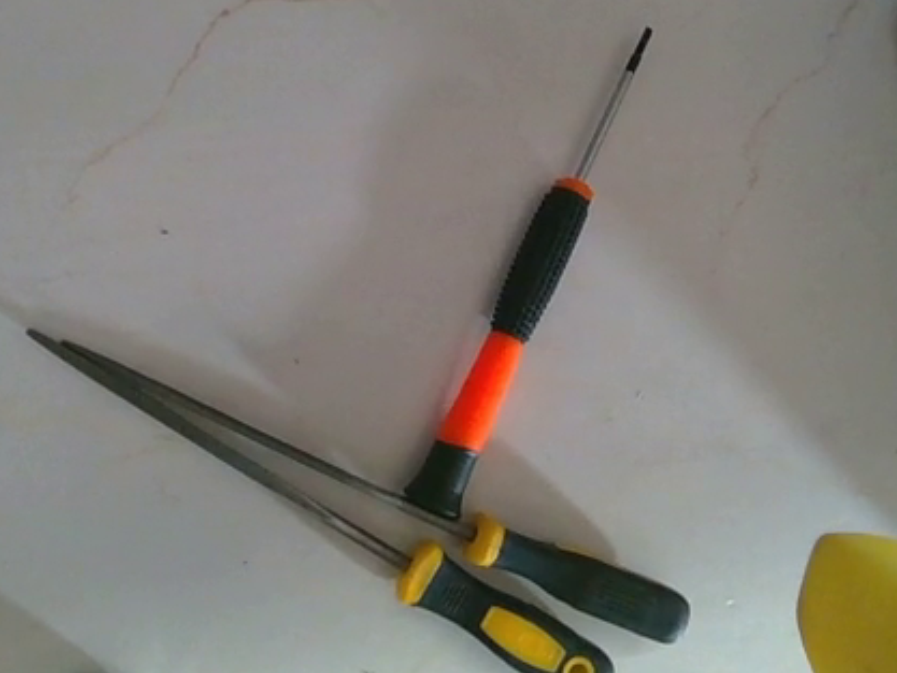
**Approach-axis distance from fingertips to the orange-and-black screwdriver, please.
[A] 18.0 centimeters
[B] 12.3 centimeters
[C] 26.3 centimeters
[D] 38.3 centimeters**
B

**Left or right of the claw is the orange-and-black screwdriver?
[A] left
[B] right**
B

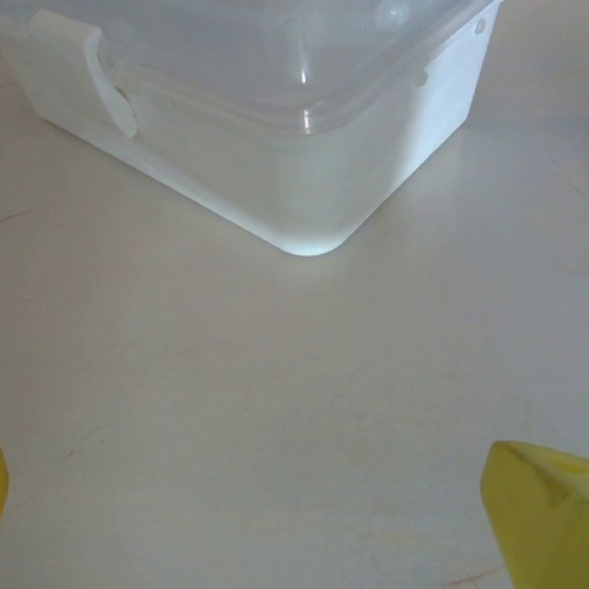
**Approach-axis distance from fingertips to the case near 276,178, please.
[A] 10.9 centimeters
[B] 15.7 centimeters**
A

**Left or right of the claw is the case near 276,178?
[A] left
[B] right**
B

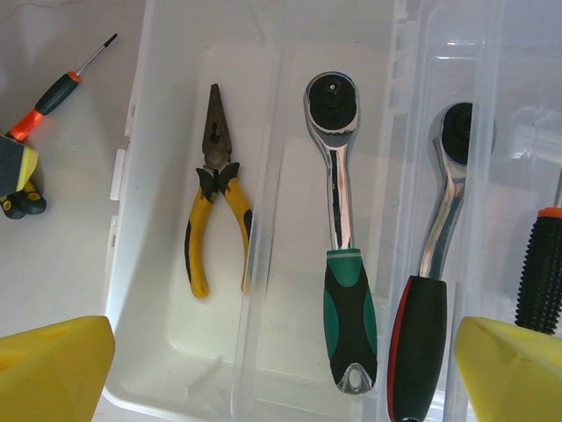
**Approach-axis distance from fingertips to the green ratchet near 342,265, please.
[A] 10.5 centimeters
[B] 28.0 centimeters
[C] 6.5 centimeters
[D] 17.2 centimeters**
C

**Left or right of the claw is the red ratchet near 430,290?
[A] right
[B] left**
A

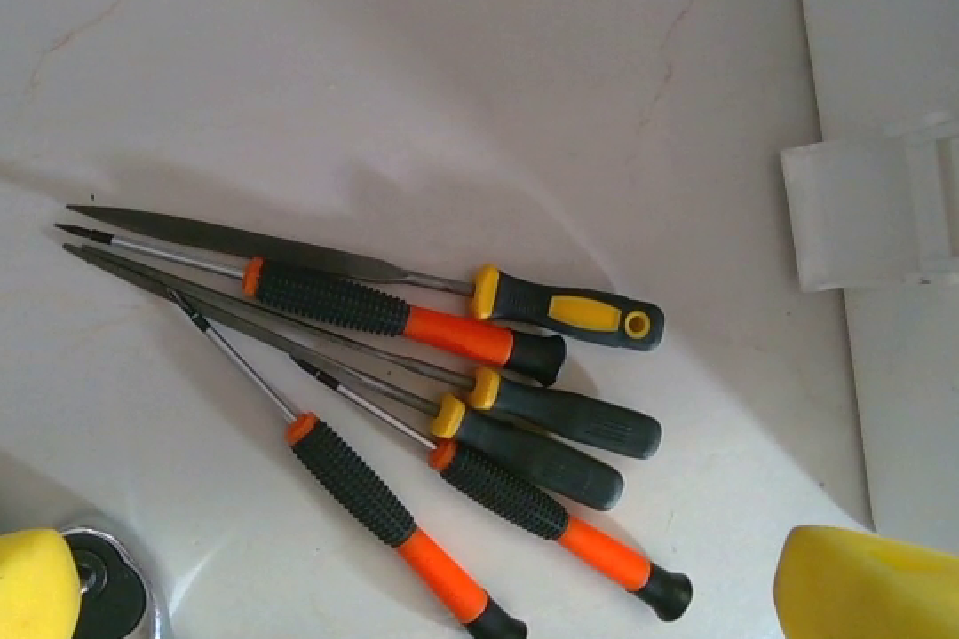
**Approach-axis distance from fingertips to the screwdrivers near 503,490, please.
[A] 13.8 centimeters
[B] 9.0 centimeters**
B

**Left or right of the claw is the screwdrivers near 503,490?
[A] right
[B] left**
A

